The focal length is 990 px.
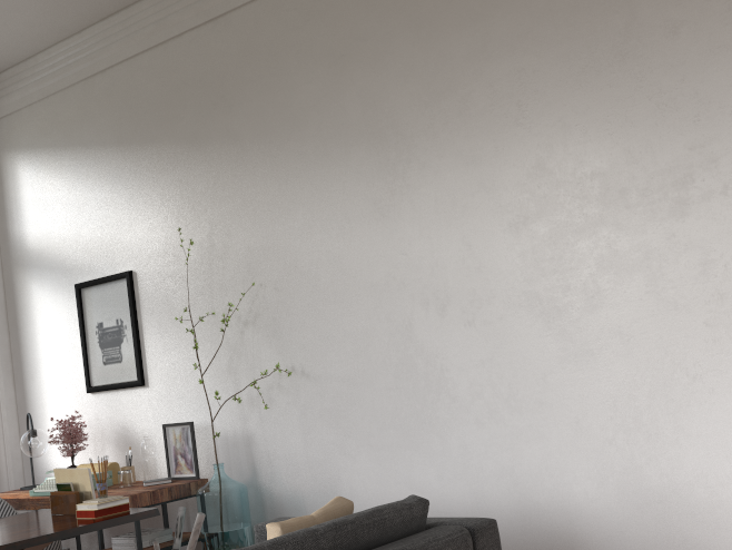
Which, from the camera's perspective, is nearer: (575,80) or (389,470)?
(575,80)

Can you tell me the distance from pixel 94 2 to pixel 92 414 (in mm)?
2909

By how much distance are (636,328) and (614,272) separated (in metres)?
0.29

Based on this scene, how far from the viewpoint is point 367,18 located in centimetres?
563

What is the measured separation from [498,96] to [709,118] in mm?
1072

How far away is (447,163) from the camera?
5309 mm

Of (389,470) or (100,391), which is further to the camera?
(100,391)

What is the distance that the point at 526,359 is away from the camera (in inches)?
198

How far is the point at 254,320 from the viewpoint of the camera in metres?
6.16

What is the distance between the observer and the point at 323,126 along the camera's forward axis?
582 cm

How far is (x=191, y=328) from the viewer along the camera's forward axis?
596cm

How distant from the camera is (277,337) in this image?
6.04 meters

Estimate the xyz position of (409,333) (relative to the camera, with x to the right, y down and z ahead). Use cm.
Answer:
(24, 32, 545)

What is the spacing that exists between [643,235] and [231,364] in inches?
110

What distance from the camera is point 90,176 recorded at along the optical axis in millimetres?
7133

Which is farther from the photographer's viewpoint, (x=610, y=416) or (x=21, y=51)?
(x=21, y=51)

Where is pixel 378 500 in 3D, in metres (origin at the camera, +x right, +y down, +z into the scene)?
(0.07, 1.28, 5.58)

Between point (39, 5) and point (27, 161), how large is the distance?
4.73 ft

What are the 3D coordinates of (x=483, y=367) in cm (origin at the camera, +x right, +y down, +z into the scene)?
(61, 49, 518)

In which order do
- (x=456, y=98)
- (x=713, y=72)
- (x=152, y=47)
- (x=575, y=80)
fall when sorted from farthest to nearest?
1. (x=152, y=47)
2. (x=456, y=98)
3. (x=575, y=80)
4. (x=713, y=72)

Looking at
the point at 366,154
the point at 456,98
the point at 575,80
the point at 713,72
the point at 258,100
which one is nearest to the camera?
the point at 713,72

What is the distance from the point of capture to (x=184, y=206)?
654cm

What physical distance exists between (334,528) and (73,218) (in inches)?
175
